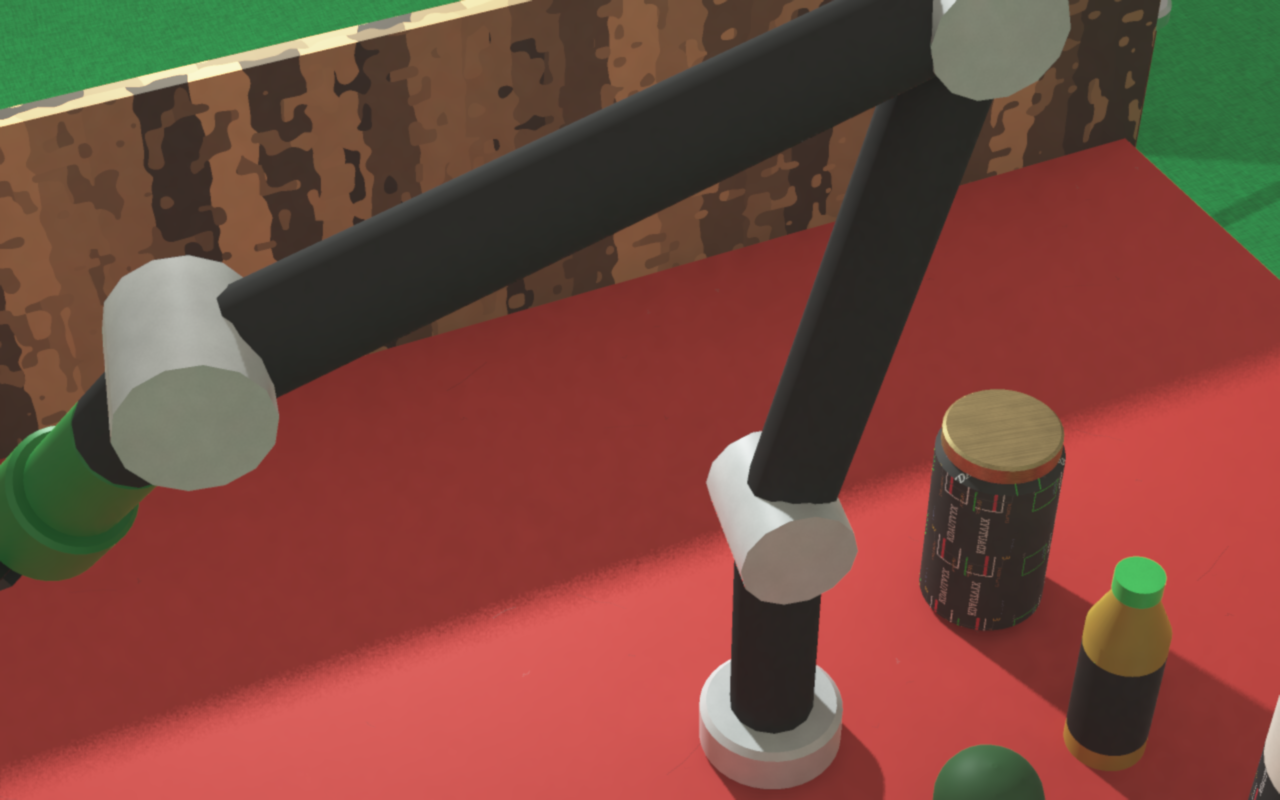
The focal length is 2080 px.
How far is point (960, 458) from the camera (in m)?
1.301
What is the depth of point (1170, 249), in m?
1.698
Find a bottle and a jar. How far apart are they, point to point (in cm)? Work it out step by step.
Bottle: pixel (1120, 669), depth ≈ 123.9 cm
Jar: pixel (992, 509), depth ≈ 130.8 cm
Offset in the image plane ≈ 11.2 cm
Depth offset = 130.8 − 123.9 = 6.9 cm
Straight-line distance = √(offset in the image plane² + depth offset²) = √(11.2² + 6.9²) = 13.2 cm
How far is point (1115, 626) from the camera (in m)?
1.229
